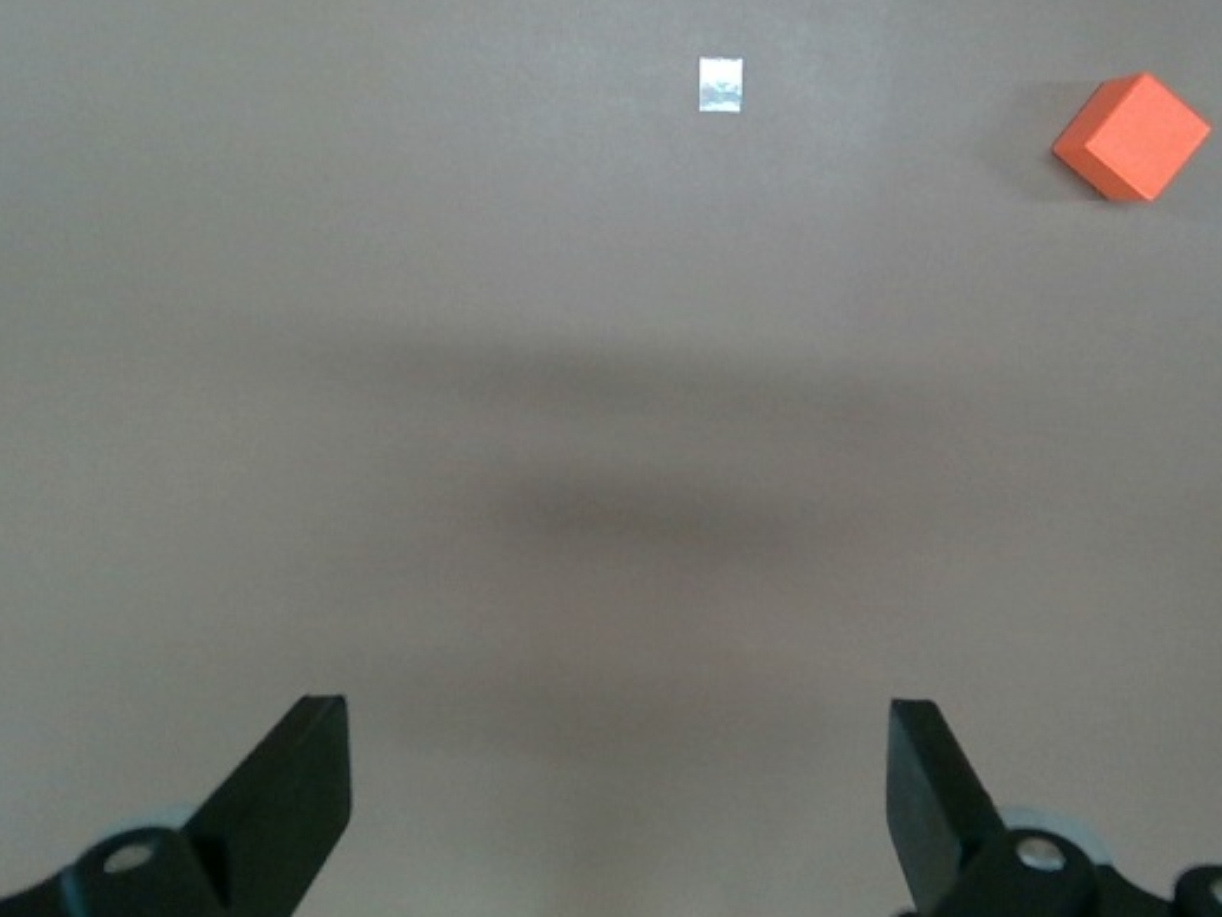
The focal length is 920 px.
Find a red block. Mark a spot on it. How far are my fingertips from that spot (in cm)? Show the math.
Where the fingertips would meet: pixel (621, 720), depth ≈ 16.4 cm
Red block: pixel (1135, 133), depth ≈ 48.2 cm
Forward = object depth − fingertip depth = 48.2 − 16.4 = 31.8 cm
Right of the fingertips ≈ 25.3 cm
Down from the fingertips ≈ -19.0 cm
Total distance = √(forward² + right² + down²) = √(31.8² + 25.3² + (-19.0)²) = 44.9 cm
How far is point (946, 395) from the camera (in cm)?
56.2
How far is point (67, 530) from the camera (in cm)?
58.0
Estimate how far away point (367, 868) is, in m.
0.634
